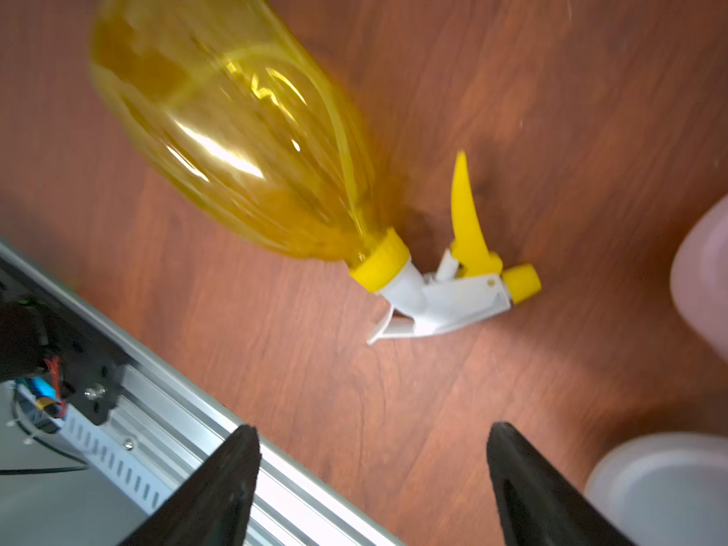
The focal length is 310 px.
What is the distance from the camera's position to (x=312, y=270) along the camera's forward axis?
0.663 feet

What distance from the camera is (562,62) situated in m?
0.142

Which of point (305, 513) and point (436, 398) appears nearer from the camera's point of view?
point (436, 398)

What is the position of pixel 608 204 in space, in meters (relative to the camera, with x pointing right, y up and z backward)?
(0.117, 0.030, -0.141)

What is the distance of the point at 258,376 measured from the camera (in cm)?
22.9

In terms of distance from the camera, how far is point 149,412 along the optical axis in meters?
0.271

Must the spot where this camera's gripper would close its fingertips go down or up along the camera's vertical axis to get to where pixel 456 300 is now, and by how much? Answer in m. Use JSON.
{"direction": "up", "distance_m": 0.036}

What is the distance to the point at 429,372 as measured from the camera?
7.16 inches

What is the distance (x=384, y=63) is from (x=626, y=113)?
0.122 m

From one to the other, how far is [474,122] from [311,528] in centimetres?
27.3

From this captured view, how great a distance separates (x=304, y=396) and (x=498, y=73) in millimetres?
217

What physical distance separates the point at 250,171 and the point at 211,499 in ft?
0.329

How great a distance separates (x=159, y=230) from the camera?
0.805 ft

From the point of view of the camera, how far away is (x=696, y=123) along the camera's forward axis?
0.417 ft

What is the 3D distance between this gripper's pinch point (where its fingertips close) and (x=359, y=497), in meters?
0.147

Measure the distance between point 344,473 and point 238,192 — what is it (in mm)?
184

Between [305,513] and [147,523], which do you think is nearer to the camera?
[147,523]

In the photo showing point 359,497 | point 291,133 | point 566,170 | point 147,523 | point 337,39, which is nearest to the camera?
point 147,523

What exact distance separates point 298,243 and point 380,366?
0.094 metres

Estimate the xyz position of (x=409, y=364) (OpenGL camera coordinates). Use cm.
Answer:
(2.8, -5.1, -18.6)

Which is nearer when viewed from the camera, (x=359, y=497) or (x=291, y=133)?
(x=291, y=133)

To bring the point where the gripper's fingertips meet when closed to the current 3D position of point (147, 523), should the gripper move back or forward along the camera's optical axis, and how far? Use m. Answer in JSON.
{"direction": "back", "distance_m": 0.031}

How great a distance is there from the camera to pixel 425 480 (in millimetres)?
191

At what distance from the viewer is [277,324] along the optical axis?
8.56 inches

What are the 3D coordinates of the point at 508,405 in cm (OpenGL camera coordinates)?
(8.0, -6.9, -16.8)

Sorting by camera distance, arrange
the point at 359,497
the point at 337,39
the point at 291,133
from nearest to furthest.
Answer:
the point at 291,133
the point at 337,39
the point at 359,497

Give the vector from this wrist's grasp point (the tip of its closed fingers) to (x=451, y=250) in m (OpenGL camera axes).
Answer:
(0.041, 0.060, -0.060)
